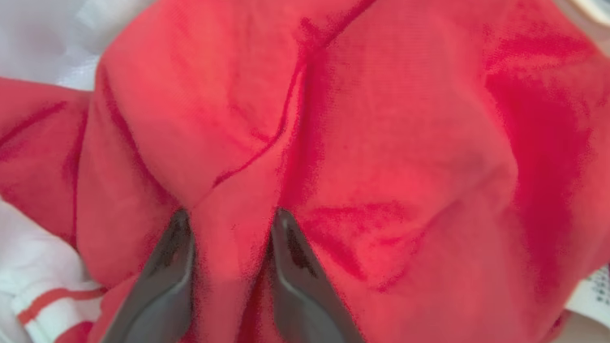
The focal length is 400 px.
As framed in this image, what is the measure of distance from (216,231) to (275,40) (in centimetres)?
5.1

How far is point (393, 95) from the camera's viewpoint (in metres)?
0.11

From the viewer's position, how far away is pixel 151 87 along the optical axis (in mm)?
95

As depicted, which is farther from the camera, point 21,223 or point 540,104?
point 540,104

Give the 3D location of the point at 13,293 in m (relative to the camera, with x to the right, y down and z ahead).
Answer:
(-0.073, 0.031, 0.086)

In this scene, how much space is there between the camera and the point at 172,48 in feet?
0.33

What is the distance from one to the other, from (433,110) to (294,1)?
44 millimetres

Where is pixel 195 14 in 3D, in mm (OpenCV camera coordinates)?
(-28, -41, 102)

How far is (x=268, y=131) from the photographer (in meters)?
0.10

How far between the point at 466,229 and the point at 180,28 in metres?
0.09

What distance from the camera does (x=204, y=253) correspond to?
0.286ft

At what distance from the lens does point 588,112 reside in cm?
11.7

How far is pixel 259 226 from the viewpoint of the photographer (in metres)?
0.09

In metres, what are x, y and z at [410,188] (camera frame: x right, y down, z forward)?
(0.026, 0.004, 0.105)

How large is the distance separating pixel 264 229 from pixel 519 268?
2.82 inches

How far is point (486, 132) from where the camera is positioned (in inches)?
4.28

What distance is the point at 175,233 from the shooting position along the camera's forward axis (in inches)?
3.50

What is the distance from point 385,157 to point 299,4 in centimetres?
4.4

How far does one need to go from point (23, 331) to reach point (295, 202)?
0.08m
